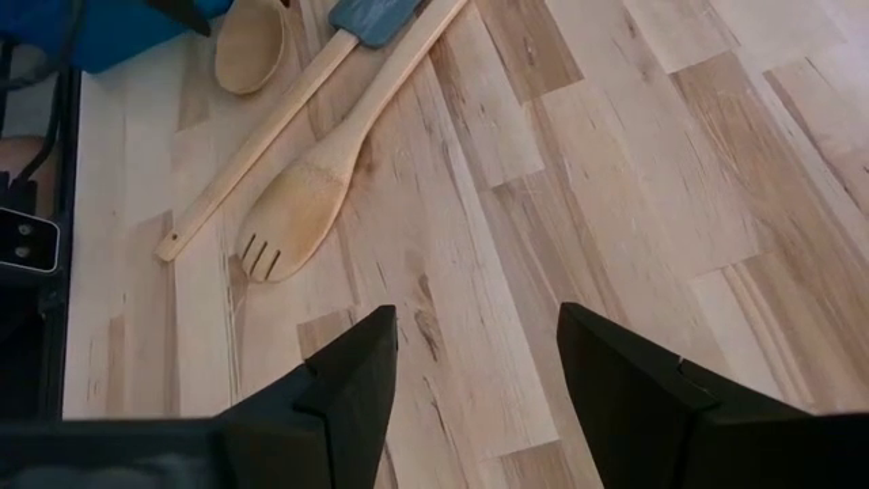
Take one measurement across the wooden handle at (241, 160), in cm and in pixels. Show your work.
Real size: about 21.6 cm
Edges: (160, 257), (349, 34)
Apparent size = sqrt((349 - 160)^2 + (257 - 34)^2) = 292 px
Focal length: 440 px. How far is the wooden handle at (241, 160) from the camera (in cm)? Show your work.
Distance from the camera = focal length * real size / apparent size = 440 * 21.6 / 292 = 32.5 cm
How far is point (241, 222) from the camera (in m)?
0.312
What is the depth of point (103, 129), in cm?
38.2
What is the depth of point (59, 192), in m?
0.365
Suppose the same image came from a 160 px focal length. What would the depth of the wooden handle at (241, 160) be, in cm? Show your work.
Distance from the camera = focal length * real size / apparent size = 160 * 21.6 / 292 = 11.8 cm
